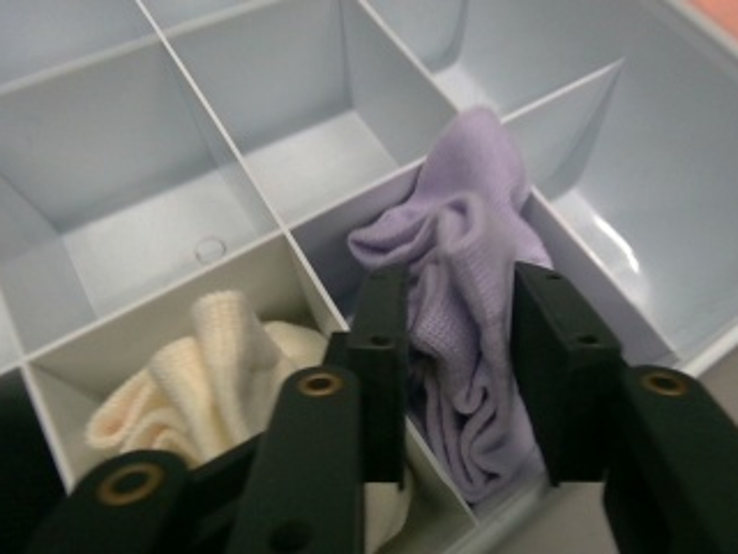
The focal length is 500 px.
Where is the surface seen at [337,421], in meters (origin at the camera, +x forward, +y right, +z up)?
(0.059, -0.004, -0.017)

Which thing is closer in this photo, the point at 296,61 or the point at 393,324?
the point at 393,324

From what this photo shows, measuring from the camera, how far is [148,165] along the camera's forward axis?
184mm

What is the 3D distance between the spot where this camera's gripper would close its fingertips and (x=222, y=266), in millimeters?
55

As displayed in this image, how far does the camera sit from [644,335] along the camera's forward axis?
11.6cm

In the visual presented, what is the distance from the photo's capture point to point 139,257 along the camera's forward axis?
182mm

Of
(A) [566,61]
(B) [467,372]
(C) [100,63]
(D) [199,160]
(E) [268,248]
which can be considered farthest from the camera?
(D) [199,160]

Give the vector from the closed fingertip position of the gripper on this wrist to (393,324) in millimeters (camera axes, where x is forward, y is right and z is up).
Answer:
(-35, -16, -1)

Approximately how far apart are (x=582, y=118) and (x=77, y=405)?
169mm

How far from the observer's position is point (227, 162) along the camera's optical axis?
0.161 m

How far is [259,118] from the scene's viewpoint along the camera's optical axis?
0.196 metres

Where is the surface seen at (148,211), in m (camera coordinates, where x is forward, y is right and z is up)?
(0.190, -0.080, 0.024)

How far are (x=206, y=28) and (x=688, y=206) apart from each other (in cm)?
16.2

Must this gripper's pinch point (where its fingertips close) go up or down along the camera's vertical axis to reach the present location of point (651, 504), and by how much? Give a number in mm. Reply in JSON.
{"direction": "down", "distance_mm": 20}

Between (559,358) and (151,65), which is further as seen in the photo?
(151,65)

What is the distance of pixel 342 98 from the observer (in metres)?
0.208

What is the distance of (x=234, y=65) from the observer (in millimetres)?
173

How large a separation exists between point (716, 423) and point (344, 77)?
0.181 m

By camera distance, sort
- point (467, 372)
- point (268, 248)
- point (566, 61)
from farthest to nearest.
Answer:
point (566, 61)
point (268, 248)
point (467, 372)

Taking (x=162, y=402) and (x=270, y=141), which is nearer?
(x=162, y=402)

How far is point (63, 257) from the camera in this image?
0.174 metres

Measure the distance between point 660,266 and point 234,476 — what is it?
0.536ft

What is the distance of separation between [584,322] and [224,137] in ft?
0.343

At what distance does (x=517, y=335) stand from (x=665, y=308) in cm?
11.1

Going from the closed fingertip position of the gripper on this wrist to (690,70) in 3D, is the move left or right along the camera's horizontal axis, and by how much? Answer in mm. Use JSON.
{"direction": "right", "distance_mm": 72}

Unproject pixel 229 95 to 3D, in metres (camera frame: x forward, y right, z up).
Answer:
(0.180, -0.049, 0.064)

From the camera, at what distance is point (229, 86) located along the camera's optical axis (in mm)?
178
